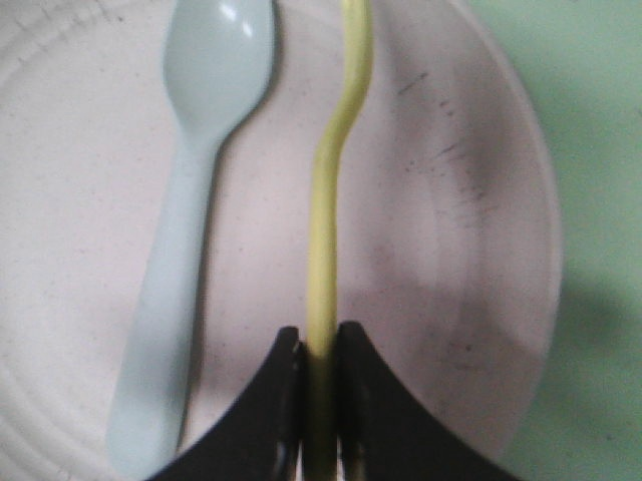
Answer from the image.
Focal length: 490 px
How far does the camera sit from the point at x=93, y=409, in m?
0.150 m from the camera.

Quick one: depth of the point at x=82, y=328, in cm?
Somewhere near 15.0 cm.

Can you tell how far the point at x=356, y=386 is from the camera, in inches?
Estimated at 3.3 in.

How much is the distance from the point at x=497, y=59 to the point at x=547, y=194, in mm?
About 39 mm apart.

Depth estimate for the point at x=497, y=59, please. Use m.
Depth: 0.133 m.

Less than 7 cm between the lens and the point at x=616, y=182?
no

